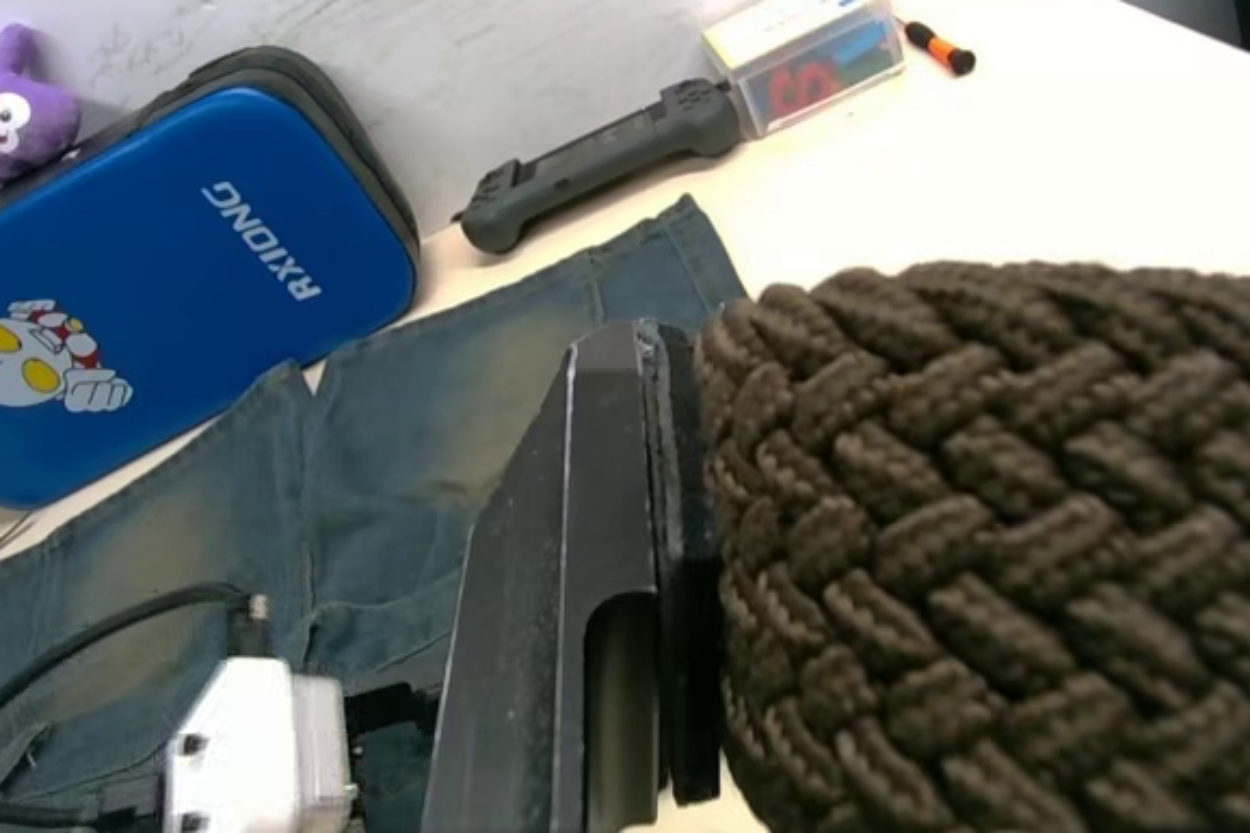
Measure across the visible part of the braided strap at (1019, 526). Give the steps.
True size ≈ 3.9 cm
Endpoints: (1014, 267), (1026, 827)
Size in pixels = √((1026 - 1014)² + (827 - 267)²) = 560 px
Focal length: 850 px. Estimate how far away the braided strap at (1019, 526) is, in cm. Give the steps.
Depth = focal length · true size / size in pixels = 850 · 3.9 / 560 = 5.9 cm
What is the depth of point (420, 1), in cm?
63.8
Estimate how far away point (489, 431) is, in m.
0.481
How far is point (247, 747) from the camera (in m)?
0.232
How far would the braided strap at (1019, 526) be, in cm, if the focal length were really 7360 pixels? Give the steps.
Depth = focal length · true size / size in pixels = 7360 · 3.9 / 560 = 51.3 cm
